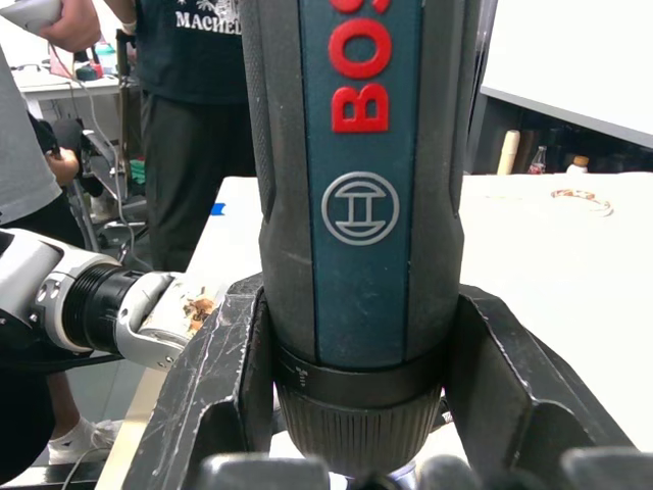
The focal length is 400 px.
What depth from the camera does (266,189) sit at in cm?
6.6

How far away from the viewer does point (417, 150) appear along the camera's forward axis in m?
0.061

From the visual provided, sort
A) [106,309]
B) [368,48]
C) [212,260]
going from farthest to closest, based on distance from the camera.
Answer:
[212,260] > [106,309] > [368,48]

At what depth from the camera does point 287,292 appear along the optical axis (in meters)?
0.069

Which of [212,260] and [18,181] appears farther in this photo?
[18,181]

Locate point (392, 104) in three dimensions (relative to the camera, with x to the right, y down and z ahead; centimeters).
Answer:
(1.0, -2.0, 5.8)

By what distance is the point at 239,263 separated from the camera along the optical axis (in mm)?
461

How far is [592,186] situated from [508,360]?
31.38 inches

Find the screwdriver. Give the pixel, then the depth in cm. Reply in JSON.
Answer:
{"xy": [356, 205], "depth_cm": 6.1}

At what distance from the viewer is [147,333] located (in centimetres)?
23.9

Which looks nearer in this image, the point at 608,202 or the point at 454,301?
the point at 454,301

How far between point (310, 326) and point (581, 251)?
0.541 m

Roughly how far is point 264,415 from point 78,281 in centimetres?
24.2

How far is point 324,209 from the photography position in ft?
0.203

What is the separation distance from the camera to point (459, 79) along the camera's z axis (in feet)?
0.202

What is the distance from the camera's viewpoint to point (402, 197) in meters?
0.061

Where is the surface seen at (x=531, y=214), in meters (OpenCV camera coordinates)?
(0.306, -0.037, 0.596)

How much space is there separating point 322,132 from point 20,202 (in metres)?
0.747
